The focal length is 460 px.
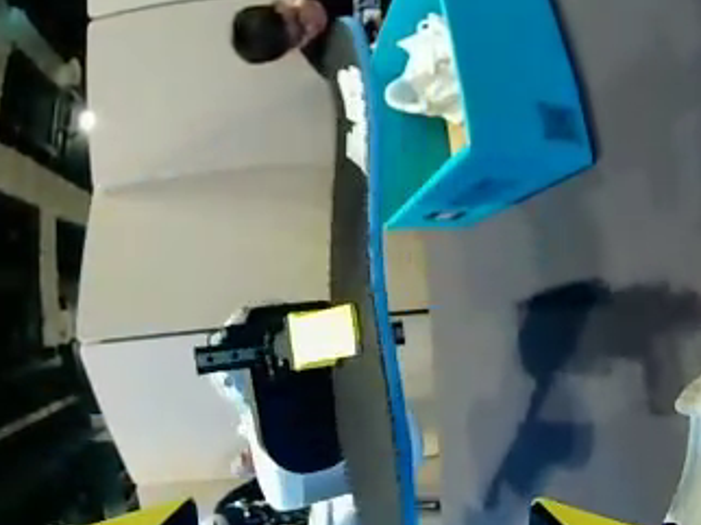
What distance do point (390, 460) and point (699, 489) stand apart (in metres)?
0.221

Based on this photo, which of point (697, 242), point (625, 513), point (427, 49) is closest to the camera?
point (697, 242)

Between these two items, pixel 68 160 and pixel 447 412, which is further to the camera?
pixel 68 160

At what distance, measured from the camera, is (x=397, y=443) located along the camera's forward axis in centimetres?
14.9

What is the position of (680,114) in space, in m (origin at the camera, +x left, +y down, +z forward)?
(-0.262, -0.134, 0.289)

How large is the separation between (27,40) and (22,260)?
2.627 m

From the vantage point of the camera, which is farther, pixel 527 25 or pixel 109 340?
pixel 109 340

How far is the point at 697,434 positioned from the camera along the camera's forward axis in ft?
0.655

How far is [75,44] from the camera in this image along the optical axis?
446.0cm

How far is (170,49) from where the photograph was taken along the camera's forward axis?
5.661 feet

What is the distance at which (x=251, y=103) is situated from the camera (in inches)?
72.55

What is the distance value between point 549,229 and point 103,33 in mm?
2018

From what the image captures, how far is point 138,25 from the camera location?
167.2 cm

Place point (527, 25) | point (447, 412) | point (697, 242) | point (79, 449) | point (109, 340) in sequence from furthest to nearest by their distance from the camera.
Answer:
point (79, 449), point (109, 340), point (447, 412), point (527, 25), point (697, 242)

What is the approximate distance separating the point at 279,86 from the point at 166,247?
81.4 centimetres

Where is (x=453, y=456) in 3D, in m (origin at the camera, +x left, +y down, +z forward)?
(-0.210, 0.387, 0.848)

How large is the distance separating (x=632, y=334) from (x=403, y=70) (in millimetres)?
547

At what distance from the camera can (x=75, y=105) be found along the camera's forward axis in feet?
15.705

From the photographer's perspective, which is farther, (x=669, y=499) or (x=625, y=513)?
(x=625, y=513)

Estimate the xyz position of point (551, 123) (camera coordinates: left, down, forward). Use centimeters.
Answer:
(-19.3, -14.3, 40.6)

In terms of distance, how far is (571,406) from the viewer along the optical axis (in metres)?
0.462

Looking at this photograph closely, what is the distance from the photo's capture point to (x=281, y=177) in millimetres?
1902

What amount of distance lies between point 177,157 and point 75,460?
4865 mm
